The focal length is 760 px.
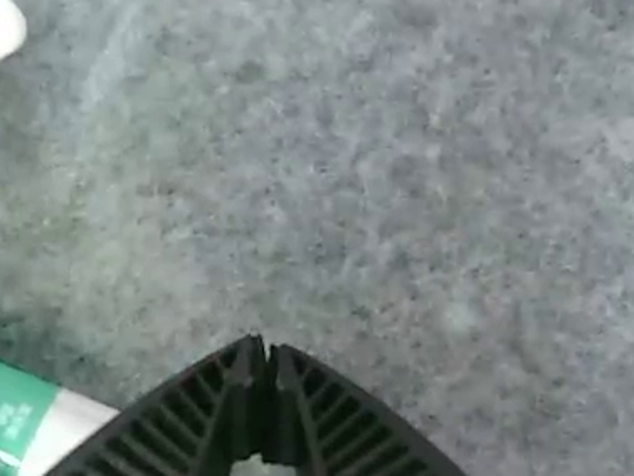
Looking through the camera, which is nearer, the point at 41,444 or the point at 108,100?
the point at 41,444

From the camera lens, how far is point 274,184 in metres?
0.156

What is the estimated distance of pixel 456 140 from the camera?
15.4 centimetres

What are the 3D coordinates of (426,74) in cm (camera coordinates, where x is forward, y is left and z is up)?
(15.6, -2.2, 3.3)

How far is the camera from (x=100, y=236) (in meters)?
0.159

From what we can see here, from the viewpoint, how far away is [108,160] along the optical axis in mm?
161

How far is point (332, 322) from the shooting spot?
5.99 inches

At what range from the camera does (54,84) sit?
0.537 feet

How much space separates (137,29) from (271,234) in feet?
0.176

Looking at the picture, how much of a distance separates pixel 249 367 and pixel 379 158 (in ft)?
0.179

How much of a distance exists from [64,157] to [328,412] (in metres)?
0.086

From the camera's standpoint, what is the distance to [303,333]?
0.152 m

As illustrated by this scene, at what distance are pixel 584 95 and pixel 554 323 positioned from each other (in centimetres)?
4.6

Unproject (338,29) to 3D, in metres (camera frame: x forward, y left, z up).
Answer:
(0.159, -0.005, 0.044)

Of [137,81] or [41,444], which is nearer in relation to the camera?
[41,444]

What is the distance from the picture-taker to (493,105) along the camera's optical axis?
15.4 cm

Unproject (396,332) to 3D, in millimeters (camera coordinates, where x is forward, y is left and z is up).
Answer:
(151, -16, -19)

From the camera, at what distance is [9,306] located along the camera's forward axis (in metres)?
0.159

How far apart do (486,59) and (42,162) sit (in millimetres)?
95

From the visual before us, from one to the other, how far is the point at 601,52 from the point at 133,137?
0.320 feet
